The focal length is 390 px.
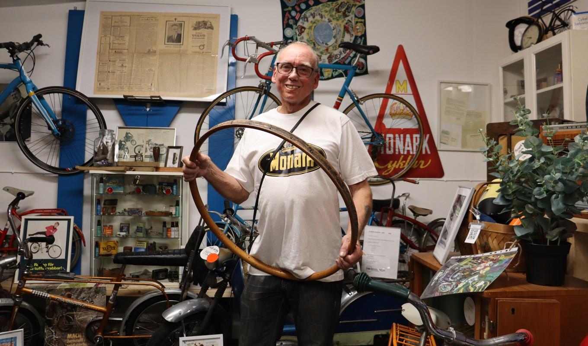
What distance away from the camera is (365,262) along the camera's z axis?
259 cm

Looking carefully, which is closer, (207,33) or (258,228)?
(258,228)

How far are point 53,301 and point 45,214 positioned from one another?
938mm

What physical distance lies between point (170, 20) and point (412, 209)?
2.62 meters

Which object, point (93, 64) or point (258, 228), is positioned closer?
point (258, 228)

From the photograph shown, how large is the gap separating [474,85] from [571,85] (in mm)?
1038

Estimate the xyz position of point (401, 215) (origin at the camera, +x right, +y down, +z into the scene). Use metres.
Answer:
(0.89, 0.35, 3.24)

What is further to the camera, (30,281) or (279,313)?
(30,281)

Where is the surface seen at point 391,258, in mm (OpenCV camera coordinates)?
(641, 563, 2566)

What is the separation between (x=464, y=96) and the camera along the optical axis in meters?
3.64

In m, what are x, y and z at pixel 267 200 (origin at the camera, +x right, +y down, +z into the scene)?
(-0.09, 0.09, 1.34)

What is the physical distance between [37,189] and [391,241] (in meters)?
2.90

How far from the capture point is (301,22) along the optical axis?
347cm

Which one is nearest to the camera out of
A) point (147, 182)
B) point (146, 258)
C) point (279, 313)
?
point (279, 313)

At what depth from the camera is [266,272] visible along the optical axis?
1312 millimetres

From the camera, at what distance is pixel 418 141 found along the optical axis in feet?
11.5

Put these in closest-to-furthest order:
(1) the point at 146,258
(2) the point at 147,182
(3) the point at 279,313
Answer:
(3) the point at 279,313 → (1) the point at 146,258 → (2) the point at 147,182

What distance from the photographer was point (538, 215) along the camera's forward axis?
1.39 m

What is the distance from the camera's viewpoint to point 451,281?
135 cm

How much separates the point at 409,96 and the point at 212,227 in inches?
106

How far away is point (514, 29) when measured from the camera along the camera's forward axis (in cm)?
333

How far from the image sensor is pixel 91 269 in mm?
2980

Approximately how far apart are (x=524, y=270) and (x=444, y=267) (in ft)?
1.15
